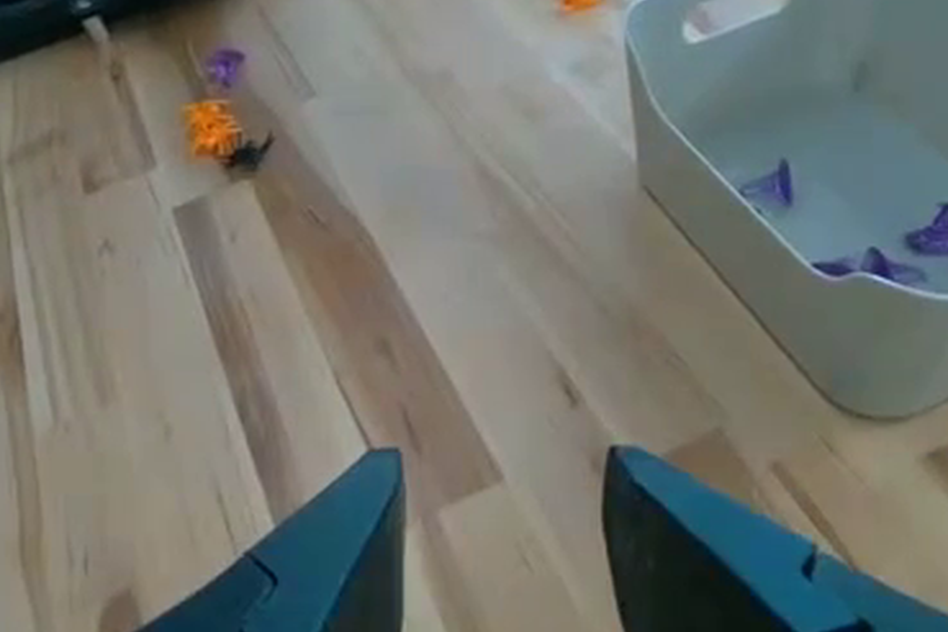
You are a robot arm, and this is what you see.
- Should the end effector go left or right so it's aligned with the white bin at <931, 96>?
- My answer: right.
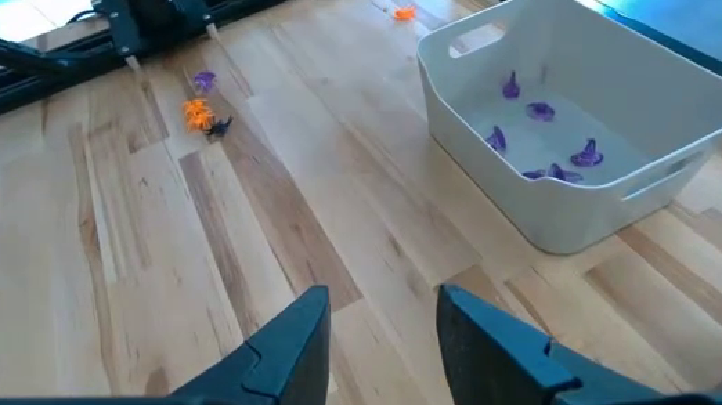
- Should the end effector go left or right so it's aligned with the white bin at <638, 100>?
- My answer: right.
